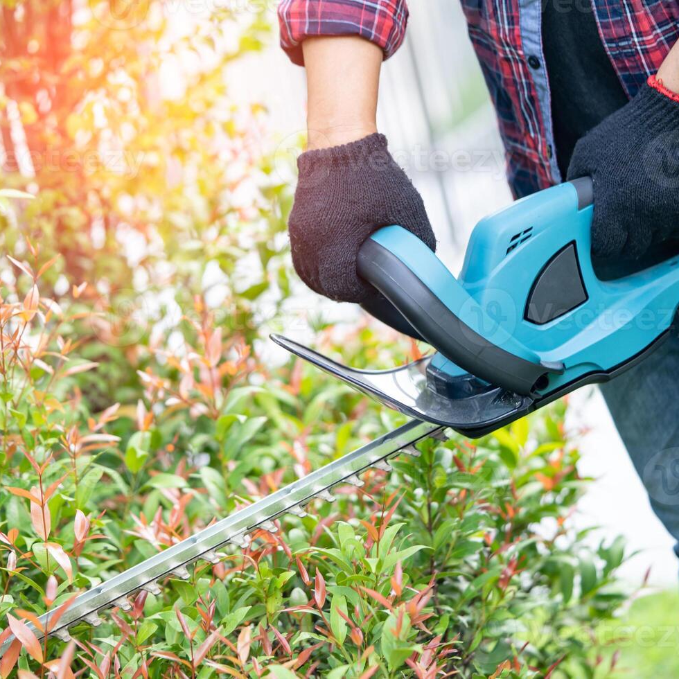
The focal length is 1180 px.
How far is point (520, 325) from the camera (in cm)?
82.9
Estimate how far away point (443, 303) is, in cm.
78.2
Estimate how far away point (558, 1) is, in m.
0.86
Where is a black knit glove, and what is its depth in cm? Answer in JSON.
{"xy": [647, 170], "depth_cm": 81.2}
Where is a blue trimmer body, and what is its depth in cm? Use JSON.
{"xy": [535, 305], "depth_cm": 83.7}
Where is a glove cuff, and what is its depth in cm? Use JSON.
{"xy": [675, 112], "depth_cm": 80.6}
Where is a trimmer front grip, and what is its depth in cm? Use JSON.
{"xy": [448, 312], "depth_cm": 78.3}
